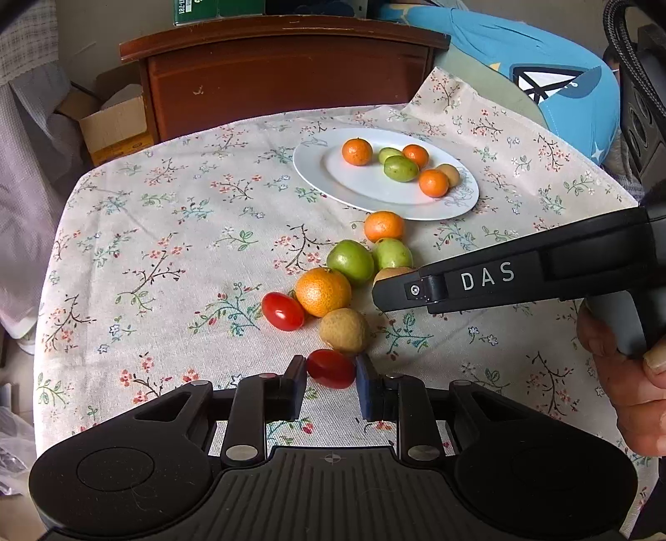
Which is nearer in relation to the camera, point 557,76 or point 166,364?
point 166,364

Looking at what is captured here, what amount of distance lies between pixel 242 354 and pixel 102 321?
4.58 inches

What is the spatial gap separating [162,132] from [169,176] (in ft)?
0.329

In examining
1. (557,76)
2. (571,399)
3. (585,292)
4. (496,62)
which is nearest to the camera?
(585,292)

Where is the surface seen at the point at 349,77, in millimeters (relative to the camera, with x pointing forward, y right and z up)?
(395, 23, 319)

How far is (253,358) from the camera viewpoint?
0.179 m

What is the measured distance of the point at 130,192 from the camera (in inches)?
11.28

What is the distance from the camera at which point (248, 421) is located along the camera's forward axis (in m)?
0.073

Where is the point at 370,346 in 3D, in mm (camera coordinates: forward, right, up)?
(189, 22, -37)

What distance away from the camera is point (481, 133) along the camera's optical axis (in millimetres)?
396

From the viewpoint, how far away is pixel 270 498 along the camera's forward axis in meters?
0.047

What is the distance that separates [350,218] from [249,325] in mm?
135

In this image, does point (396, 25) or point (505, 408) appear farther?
point (396, 25)

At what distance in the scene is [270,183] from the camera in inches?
11.72

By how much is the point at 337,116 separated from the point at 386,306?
380 mm

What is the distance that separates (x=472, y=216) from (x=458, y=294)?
0.224 meters

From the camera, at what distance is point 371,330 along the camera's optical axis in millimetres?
198

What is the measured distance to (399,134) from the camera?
37.8 centimetres

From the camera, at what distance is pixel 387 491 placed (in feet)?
0.164

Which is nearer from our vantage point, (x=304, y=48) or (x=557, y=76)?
(x=557, y=76)

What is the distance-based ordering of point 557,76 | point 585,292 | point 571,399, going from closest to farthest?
point 585,292
point 571,399
point 557,76

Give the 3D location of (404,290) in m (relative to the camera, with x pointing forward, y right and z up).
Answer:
(0.151, 0.035, -0.001)

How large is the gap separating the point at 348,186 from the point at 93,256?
25.4 centimetres
